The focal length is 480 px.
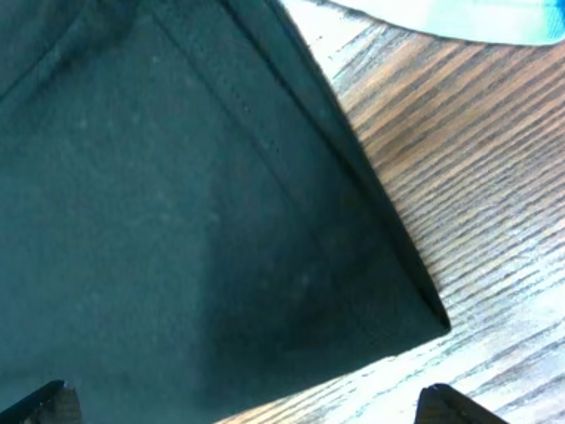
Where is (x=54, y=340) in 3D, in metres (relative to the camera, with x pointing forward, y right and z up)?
(0.179, -0.089, -0.050)

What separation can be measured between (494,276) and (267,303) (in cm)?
7.1

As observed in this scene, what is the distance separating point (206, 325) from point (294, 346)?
31mm

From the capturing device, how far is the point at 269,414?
0.176m

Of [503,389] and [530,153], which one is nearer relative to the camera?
[530,153]

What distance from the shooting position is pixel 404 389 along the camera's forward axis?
164 mm

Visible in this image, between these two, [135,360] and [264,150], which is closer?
[264,150]

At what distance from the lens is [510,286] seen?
14.8 centimetres

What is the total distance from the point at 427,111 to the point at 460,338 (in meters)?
0.073

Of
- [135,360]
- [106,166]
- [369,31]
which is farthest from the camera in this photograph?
[135,360]

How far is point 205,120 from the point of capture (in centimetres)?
14.5

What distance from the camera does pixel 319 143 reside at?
0.466ft

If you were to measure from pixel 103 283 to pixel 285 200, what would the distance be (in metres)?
0.074

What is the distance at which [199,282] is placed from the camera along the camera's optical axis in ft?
0.532

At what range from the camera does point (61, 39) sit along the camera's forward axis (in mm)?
144

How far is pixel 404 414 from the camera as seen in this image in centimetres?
16.7

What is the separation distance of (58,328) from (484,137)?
0.160 meters

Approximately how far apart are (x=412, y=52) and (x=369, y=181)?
0.037 meters

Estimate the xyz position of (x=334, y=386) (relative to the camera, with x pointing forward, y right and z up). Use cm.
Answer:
(16.8, 1.8, -6.1)

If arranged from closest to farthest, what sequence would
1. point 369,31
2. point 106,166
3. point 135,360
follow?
point 369,31
point 106,166
point 135,360

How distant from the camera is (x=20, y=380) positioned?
0.188 m

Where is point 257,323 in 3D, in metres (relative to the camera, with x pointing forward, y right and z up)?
(0.164, -0.009, -0.039)

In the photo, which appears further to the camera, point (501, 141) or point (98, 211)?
point (98, 211)
